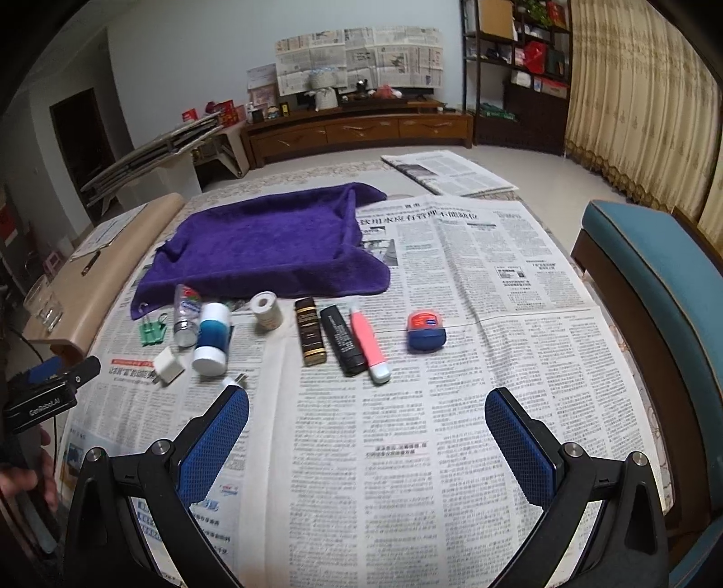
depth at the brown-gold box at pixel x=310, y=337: 0.264 metres
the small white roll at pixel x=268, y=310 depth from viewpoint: 0.268 metres
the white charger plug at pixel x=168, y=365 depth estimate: 0.239 metres
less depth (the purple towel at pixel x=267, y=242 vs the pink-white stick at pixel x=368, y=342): the pink-white stick
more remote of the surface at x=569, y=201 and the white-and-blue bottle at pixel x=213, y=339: the surface at x=569, y=201
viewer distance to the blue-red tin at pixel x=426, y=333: 0.245 metres
